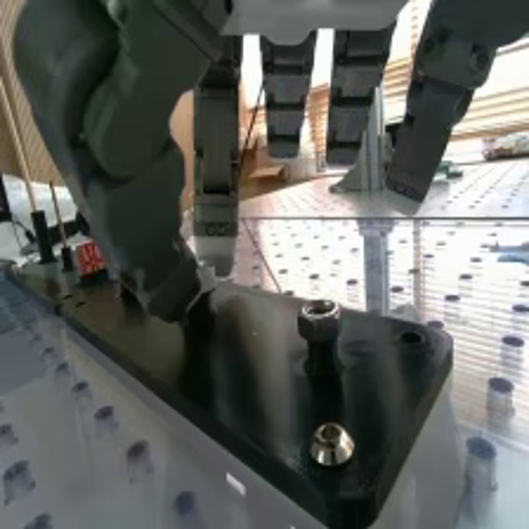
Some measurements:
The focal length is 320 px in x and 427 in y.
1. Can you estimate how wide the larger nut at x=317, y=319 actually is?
approximately 0.5 inches
